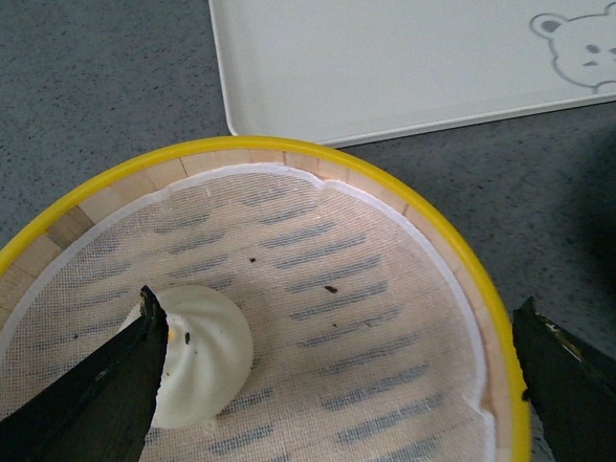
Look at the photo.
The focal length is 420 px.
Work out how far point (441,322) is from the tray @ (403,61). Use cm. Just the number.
22.4

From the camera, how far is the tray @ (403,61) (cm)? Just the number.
32.7

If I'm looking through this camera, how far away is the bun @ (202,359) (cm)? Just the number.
15.5

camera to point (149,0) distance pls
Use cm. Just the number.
38.0

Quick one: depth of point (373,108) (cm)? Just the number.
30.0

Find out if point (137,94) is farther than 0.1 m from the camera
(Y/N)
Y

